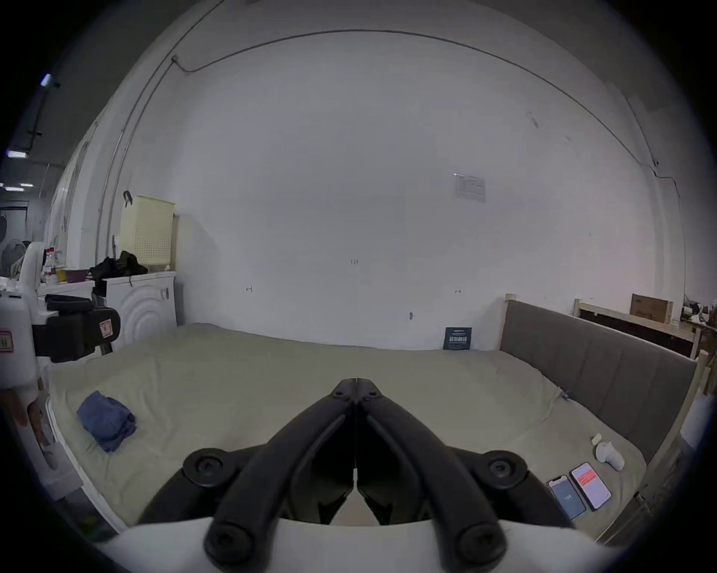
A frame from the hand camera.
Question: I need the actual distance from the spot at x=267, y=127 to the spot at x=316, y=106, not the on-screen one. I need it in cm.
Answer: Roughly 35.6 centimetres

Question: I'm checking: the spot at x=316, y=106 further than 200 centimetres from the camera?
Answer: No

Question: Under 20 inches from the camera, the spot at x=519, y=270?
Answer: No

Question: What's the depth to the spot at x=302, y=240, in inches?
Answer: Roughly 45.8 inches

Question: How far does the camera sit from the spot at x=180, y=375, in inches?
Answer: Roughly 22.5 inches

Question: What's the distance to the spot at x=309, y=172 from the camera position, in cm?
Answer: Roughly 111.9 centimetres

